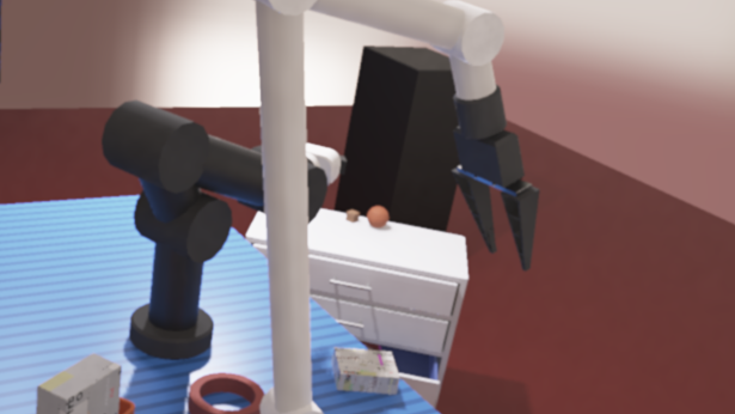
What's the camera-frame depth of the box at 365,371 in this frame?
The distance from the camera to the box at 365,371 is 1.27 meters.
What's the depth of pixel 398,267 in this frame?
The distance from the camera to pixel 398,267 is 2.49 meters.
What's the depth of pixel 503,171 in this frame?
The distance from the camera to pixel 503,171 is 1.02 meters.
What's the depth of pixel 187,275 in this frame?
The distance from the camera to pixel 187,275 is 1.24 meters.
